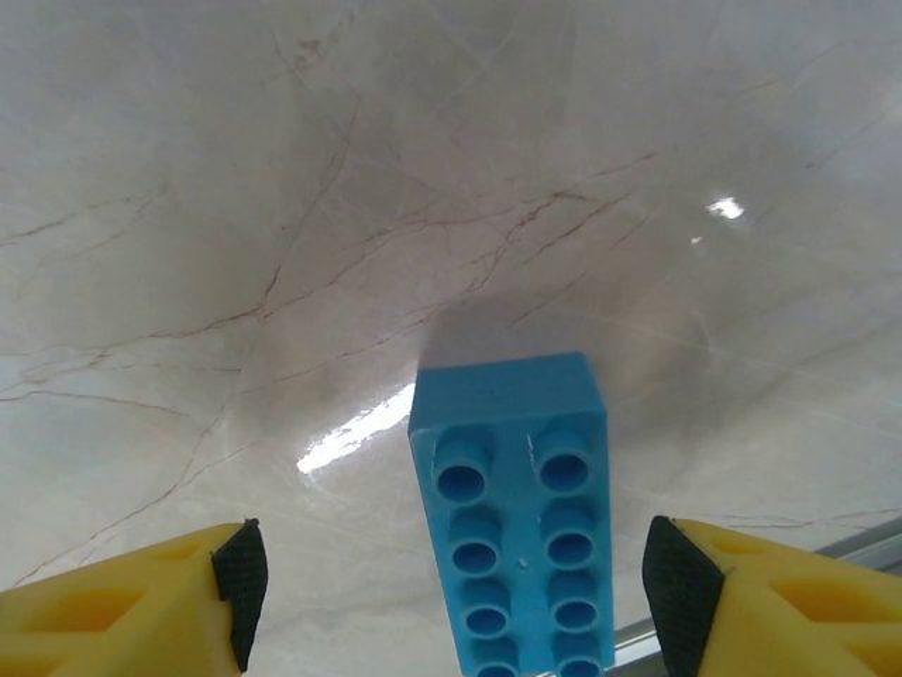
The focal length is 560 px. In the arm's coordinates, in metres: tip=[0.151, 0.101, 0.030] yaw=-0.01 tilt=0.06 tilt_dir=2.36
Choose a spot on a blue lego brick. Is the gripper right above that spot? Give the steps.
Blue lego brick: pixel (509, 436)
Going straight down, the gripper lands at: (453, 548)
Gap right in the picture: about 0.009 m
Gap up in the picture: about 0.021 m
Picture right, in the arm's axes = (cos(yaw), sin(yaw)) = (cos(-0.01), sin(-0.01)) = (1.000, -0.010)
Picture up, in the arm's axes = (-sin(yaw), cos(yaw)) = (0.010, 1.000)
Move = gap right * picture right + gap up * picture up = 0.009 * (1.000, -0.010) + 0.021 * (0.010, 1.000) = (0.009, 0.021) m
Goal = tip + move = (0.151, 0.101) + (0.009, 0.021) = (0.160, 0.122) m
Length of the move = sqrt(0.009^2 + 0.021^2) = 0.023 m
Lined up (within 0.02 m)? 0.023 >= 0.02, so no
